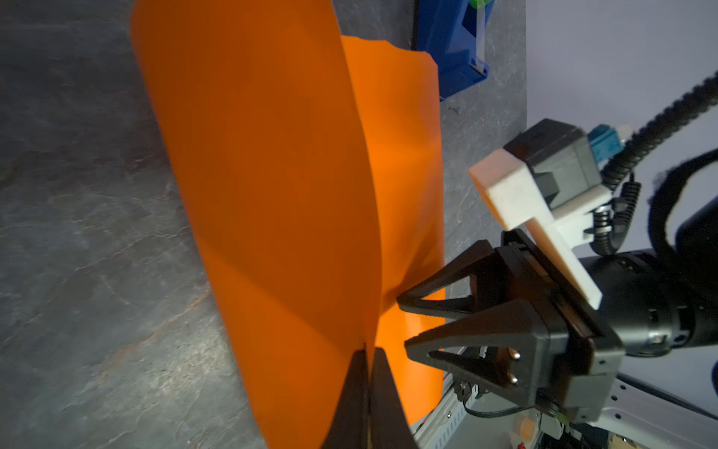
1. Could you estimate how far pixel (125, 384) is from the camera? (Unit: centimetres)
15.8 centimetres.
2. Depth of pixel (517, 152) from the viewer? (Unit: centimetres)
12.3 centimetres.
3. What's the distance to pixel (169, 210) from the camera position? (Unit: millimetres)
164 millimetres.
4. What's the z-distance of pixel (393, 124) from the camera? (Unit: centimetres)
16.9 centimetres.
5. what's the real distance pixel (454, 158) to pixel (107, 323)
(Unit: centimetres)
38.1 centimetres.
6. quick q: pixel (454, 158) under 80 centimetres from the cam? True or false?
True.
